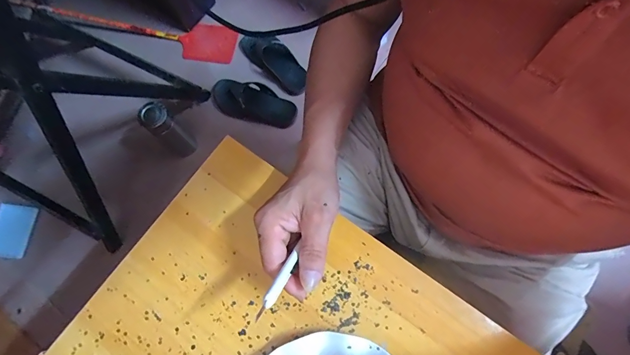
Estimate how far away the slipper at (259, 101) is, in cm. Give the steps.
Opposite edges: (211, 92), (297, 111)
Real span across the line of sight: about 24.8 cm
Span in pixels = sqrt((297 - 211)^2 + (111 - 92)^2) = 88 px
Focal length: about 340 px
Distance = focal length * real span / span in pixels = 340 * 24.8 / 88 = 95.8 cm
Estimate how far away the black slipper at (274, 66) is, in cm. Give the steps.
Opposite edges: (242, 38), (304, 92)
Real span across the line of sight: about 23.5 cm
Span in pixels = sqrt((304 - 242)^2 + (92 - 38)^2) = 82 px
Distance = focal length * real span / span in pixels = 340 * 23.5 / 82 = 97.4 cm
